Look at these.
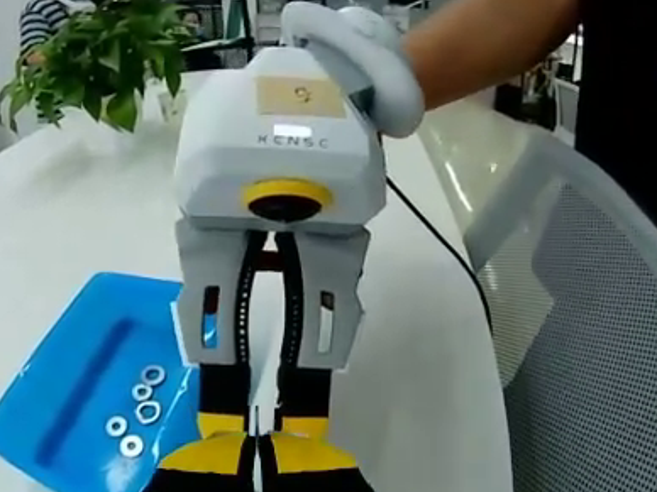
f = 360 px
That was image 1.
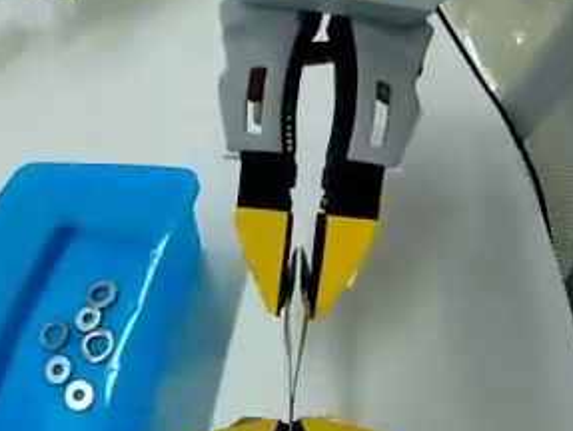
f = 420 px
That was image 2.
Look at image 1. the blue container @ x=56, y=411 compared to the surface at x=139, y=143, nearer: the blue container @ x=56, y=411
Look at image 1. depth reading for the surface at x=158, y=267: 0.33 m
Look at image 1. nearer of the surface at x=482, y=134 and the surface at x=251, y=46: the surface at x=251, y=46
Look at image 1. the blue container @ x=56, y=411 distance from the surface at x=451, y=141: 3.63 m
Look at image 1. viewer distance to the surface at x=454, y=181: 2.53 m
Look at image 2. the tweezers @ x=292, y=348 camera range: 0.20 m
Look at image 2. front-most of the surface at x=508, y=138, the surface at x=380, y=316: the surface at x=380, y=316
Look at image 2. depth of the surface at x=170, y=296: 0.19 m
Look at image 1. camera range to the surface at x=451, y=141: 3.31 m
